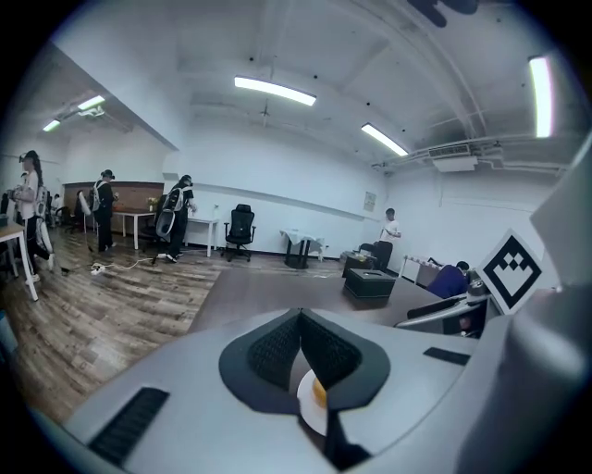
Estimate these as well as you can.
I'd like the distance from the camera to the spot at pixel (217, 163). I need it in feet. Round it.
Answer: 9 feet
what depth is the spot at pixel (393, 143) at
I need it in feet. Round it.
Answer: 7 feet
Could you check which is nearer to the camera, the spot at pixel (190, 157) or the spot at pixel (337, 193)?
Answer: the spot at pixel (190, 157)
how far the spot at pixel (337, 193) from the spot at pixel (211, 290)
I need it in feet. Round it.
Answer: 13 feet
